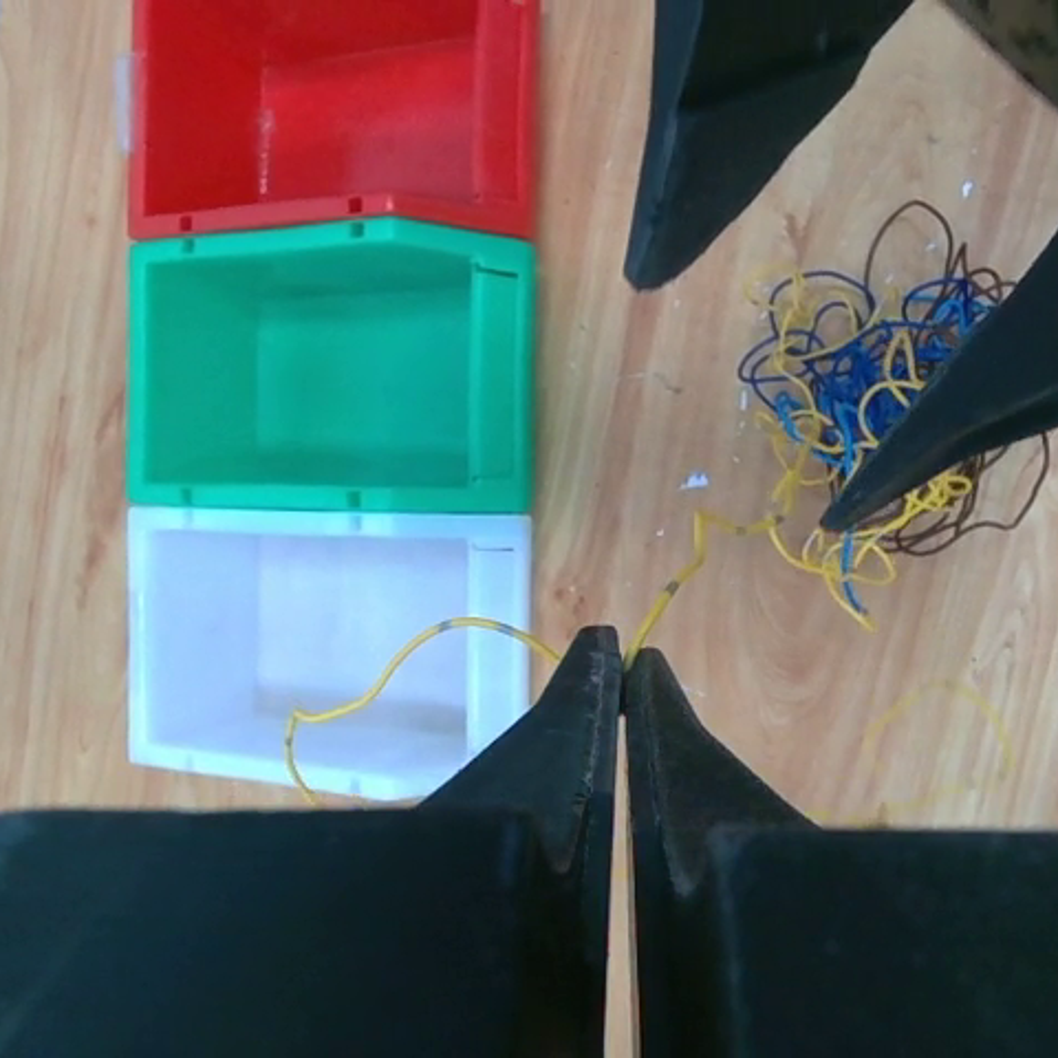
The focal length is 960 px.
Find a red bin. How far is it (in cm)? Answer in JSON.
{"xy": [327, 109], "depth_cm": 48.6}
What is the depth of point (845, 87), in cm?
18.6
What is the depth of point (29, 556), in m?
0.562
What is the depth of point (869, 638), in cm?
41.1
